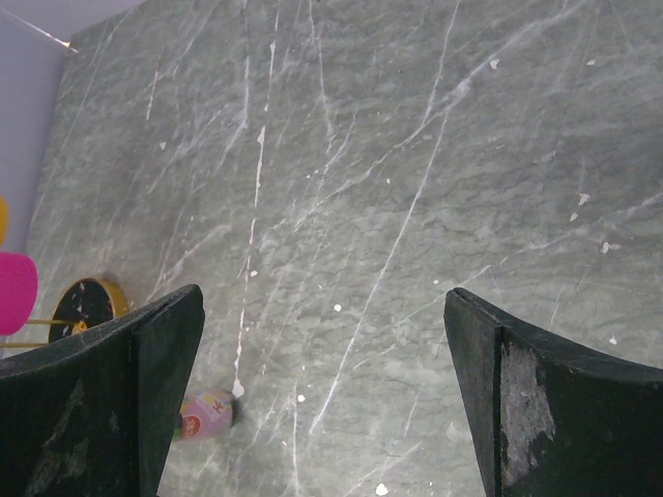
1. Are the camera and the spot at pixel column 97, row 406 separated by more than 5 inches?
no
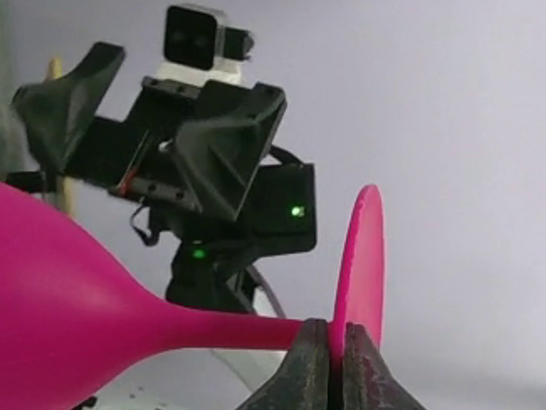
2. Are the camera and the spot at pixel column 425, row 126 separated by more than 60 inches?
no
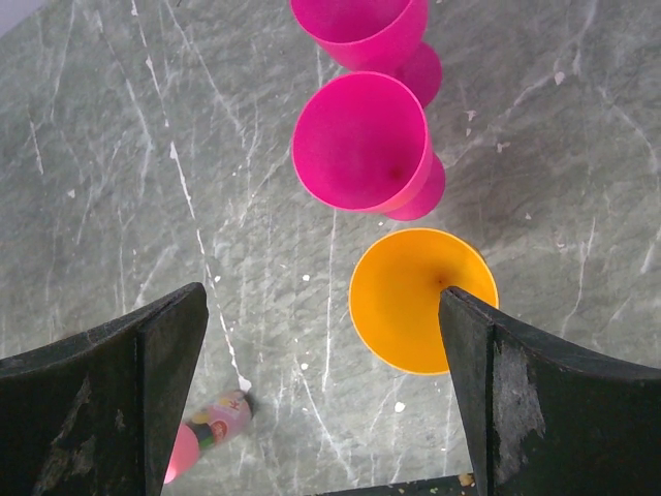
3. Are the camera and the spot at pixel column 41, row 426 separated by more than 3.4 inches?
no
